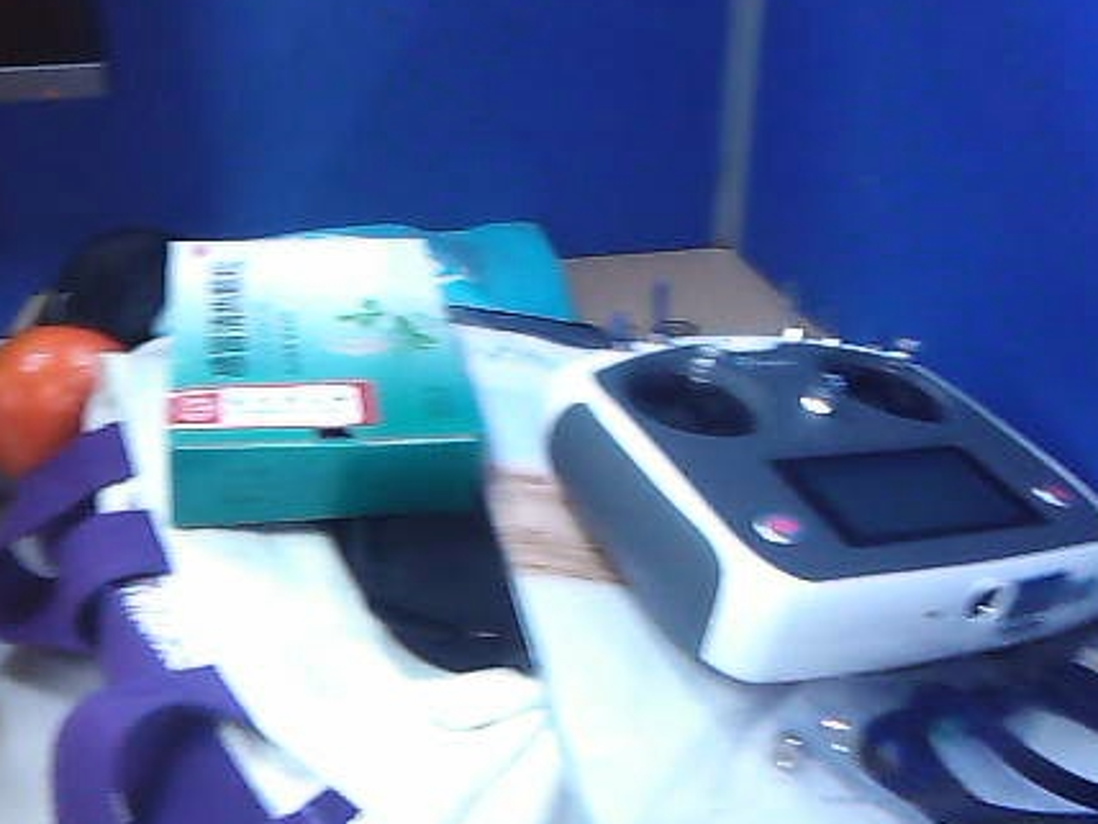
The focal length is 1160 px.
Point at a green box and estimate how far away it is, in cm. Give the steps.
Location: (319, 391)
Edge pixels: (171, 385), (463, 369)
Apparent span = √((463 - 171)² + (385 - 369)²) = 292 px
Real span ≈ 10.3 cm
Depth = focal length · real span / apparent span = 1160 · 10.3 / 292 = 40.9 cm
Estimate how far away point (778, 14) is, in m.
0.655
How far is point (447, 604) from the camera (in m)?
0.373
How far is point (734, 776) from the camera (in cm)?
33.1
